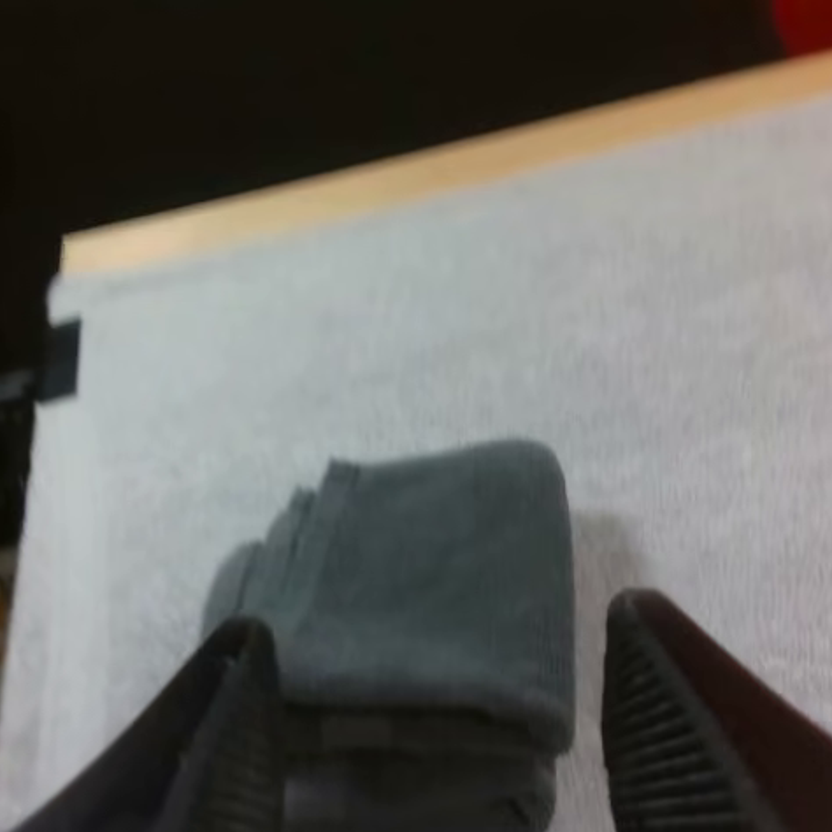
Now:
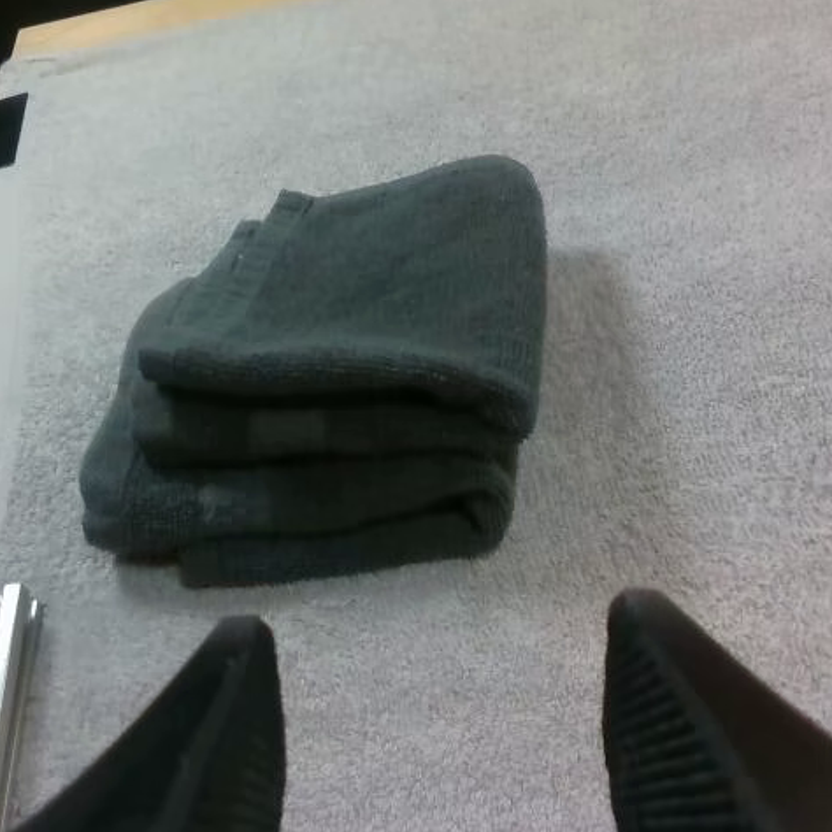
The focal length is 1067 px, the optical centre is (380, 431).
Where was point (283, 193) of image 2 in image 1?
[332, 463]
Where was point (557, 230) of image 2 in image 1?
[576, 490]
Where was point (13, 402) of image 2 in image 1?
[99, 663]
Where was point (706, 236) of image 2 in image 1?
[711, 504]
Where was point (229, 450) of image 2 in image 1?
[306, 751]
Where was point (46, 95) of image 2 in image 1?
[99, 322]
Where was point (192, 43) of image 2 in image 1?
[230, 267]
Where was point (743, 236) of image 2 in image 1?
[744, 506]
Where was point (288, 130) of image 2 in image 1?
[327, 370]
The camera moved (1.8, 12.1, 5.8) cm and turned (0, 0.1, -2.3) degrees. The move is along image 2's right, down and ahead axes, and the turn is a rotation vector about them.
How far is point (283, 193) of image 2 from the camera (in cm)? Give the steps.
Match in image 1: (332, 463)
Lens distortion: small
With the camera's turn undone = (332, 463) rotated by (0, -0.1, 2.3) degrees = (329, 461)
Shift in y = 461 − 193 = 268 px
Pixels from centre = 461 − 431 = 30 px
Depth = (focal length × move down − pixels from centre × move ahead) / shift = (1067 × 12.1 − 30 × 5.8) / 268 = (12910.7 − 174) / 268 = 12736.7 / 268 = 47.5 cm
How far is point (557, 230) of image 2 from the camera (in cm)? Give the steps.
Match in image 1: (576, 490)
Lens distortion: small
With the camera's turn undone = (576, 490) rotated by (0, -0.1, 2.3) degrees = (572, 498)
Shift in y = 498 − 230 = 268 px
Pixels from centre = 498 − 431 = 67 px
Depth = (focal length × move down − pixels from centre × move ahead) / shift = (1067 × 12.1 − 67 × 5.8) / 268 = (12910.7 − 388.6) / 268 = 12522.1 / 268 = 46.7 cm
